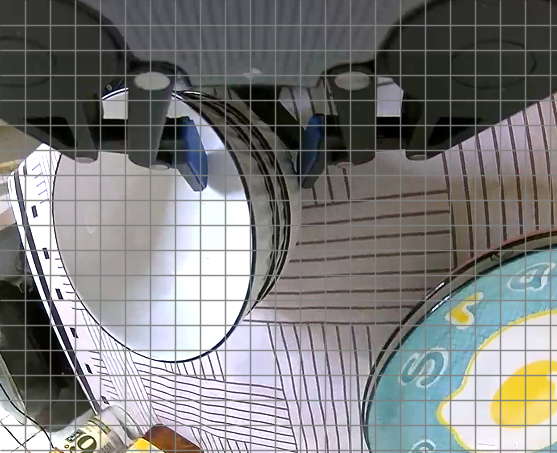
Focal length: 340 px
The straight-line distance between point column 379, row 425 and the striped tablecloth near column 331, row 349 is 3 inches.
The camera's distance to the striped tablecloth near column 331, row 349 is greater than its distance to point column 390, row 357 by 3 inches.
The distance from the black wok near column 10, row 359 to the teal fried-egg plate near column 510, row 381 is 23 inches.
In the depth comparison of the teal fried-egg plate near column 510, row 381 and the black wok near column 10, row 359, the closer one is the teal fried-egg plate.
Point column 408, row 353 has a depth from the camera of 6 inches.
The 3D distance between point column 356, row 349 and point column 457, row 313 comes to 3 inches.
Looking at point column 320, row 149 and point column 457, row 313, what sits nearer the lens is point column 320, row 149.
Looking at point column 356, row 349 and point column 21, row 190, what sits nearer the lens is point column 356, row 349.
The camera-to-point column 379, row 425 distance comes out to 6 inches.
